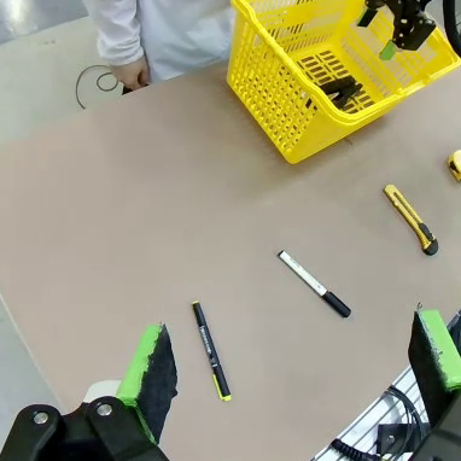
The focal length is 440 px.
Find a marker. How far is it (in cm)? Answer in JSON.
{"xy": [328, 297], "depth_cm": 61.1}
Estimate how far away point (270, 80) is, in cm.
60.0
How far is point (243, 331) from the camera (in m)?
0.56
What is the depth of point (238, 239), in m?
0.61
